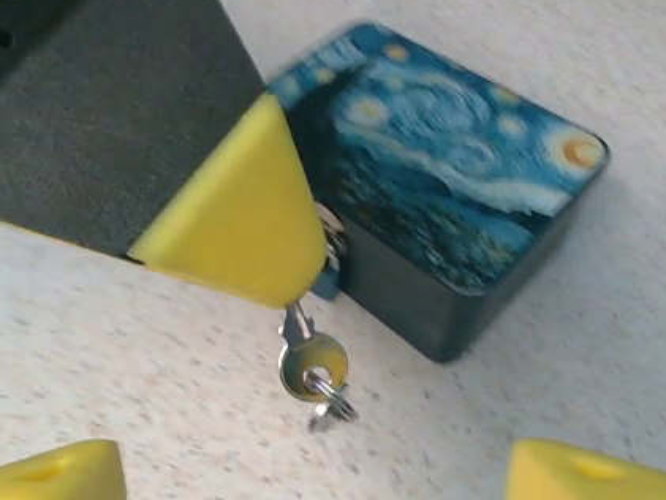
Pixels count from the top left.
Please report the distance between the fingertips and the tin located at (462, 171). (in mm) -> 238 mm.
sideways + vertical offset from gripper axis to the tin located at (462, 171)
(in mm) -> Right: 75 mm and down: 33 mm.
